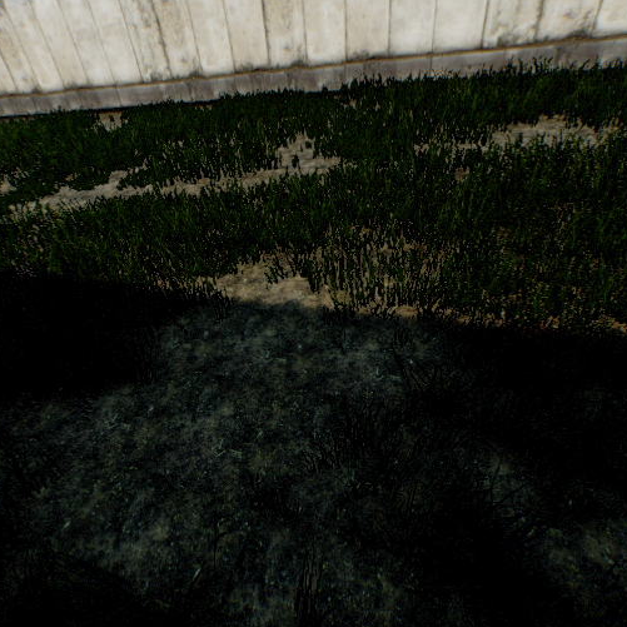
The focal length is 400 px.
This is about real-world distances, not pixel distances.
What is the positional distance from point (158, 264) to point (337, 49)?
1052cm

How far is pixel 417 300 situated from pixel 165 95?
46.6 ft

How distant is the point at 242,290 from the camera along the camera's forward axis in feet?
15.0

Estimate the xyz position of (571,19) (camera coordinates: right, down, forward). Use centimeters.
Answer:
(627, -717, 1066)

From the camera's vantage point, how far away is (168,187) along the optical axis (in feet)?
25.3

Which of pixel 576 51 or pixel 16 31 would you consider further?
pixel 16 31

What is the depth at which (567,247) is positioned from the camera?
4.43 m

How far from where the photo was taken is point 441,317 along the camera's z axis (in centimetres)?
373

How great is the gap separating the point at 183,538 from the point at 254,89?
14.1m

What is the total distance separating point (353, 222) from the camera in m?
5.58

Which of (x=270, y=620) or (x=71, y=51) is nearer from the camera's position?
(x=270, y=620)

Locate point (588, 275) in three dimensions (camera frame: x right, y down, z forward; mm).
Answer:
(2520, -331, 3920)

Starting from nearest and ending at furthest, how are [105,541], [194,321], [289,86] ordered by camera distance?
[105,541] < [194,321] < [289,86]

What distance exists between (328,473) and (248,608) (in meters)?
0.91

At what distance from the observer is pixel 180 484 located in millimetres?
2680

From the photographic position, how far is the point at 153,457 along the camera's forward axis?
2.87m

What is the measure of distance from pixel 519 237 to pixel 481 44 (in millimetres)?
9546

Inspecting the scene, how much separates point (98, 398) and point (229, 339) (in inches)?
50.7

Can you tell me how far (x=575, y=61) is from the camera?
398 inches

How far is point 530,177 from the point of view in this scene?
18.8 feet

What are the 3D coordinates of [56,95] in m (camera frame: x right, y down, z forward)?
(-10.13, -8.55, 15.40)

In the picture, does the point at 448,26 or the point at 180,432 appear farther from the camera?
the point at 448,26

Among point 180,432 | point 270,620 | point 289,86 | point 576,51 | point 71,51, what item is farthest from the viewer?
point 71,51
